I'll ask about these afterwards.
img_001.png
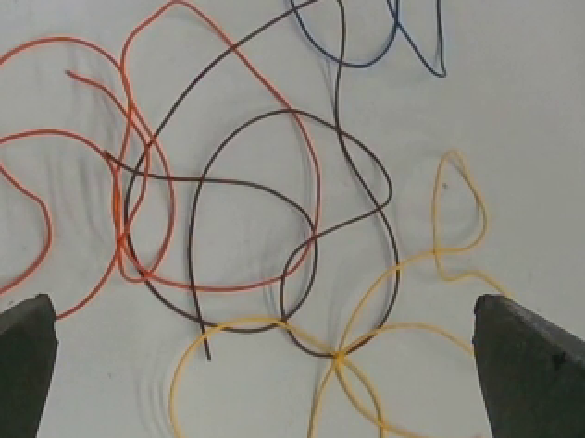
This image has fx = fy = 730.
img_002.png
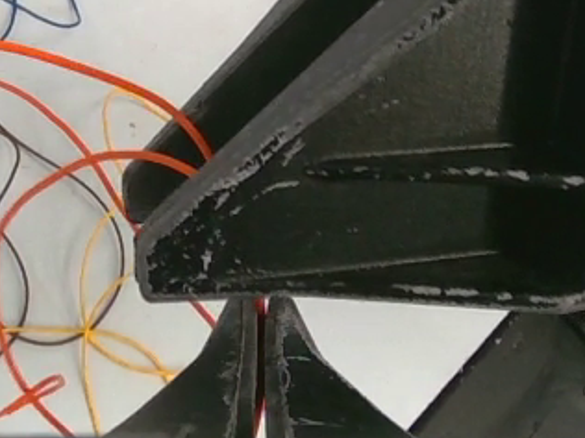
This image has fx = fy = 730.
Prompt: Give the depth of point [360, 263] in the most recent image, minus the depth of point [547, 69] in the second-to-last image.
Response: -36.5 cm.

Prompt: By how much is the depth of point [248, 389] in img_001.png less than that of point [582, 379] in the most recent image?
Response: 16.9 cm.

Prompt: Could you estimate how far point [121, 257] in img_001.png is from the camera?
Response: 34.3 cm.

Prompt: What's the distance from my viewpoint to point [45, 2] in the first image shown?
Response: 35.2 cm.

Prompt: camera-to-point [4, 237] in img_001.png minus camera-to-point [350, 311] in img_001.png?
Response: -7.2 cm.

